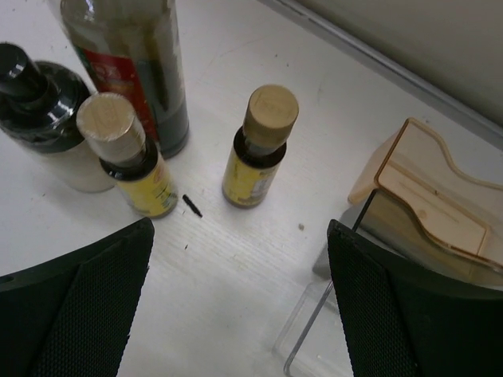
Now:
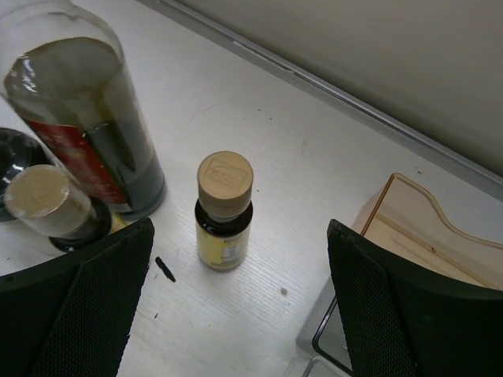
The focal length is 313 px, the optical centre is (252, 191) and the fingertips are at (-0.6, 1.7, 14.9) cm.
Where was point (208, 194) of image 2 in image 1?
[258, 122]
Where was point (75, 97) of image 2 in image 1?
[129, 28]
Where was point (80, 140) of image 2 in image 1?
[132, 72]
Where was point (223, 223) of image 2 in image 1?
[260, 156]
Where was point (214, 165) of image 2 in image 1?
[263, 97]
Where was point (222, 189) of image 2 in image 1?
[271, 118]
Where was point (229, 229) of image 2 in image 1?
[264, 161]
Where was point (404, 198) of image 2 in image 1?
[416, 143]
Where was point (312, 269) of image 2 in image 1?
[328, 206]
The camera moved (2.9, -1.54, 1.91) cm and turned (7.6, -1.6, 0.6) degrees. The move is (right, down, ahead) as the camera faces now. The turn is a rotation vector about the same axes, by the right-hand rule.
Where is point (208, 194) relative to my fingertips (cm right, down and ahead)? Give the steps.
Same point in image 1: (258, 122)
Lens distortion: small
Corrected for the turn = (258, 122) rotated by (-7.6, 1.6, -0.6) degrees = (266, 164)
Disparity in x = 266 - 208 = 58 px
Pixels from centre = 266 - 252 = 14 px
Depth = (focal length * move right - pixels from centre * move ahead) / disparity = (313 * 2.9 - 14 * 1.91) / 58 = (907.7 - 26.74) / 58 = 880.96 / 58 = 15.2 cm
Right of the camera = (x - centre x) * depth / focal length = (208 - 252) * 15.2 / 313 = -2.1 cm
Down from the camera = (y - centre y) * depth / focal length = (194 - 191) * 15.2 / 313 = 0.1 cm
From the fingertips = (right, down, depth) - fingertips = (-2.1, 0.1, 15.2) - (-0.6, 1.7, 14.9) = (-1.5, -1.6, 0.3) cm
Between the fingers? maybe
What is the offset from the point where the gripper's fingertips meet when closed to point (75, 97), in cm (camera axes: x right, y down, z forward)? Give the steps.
Same point in image 1: (129, 28)
Lens distortion: small
Corrected for the turn = (129, 28) rotated by (-7.6, 1.6, -0.6) degrees = (144, 80)
Disparity in x = 144 - 75 = 69 px
Pixels from centre = 144 - 252 = -108 px
Depth = (focal length * move right - pixels from centre * move ahead) / disparity = (313 * 2.9 - (-108) * 1.91) / 69 = (907.7 - (-206.28)) / 69 = 1113.98 / 69 = 16.1 cm
Right of the camera = (x - centre x) * depth / focal length = (75 - 252) * 16.1 / 313 = -9.1 cm
Down from the camera = (y - centre y) * depth / focal length = (97 - 191) * 16.1 / 313 = -4.8 cm
From the fingertips = (right, down, depth) - fingertips = (-9.1, -4.8, 16.1) - (-0.6, 1.7, 14.9) = (-8.5, -6.5, 1.2) cm
Between the fingers? no
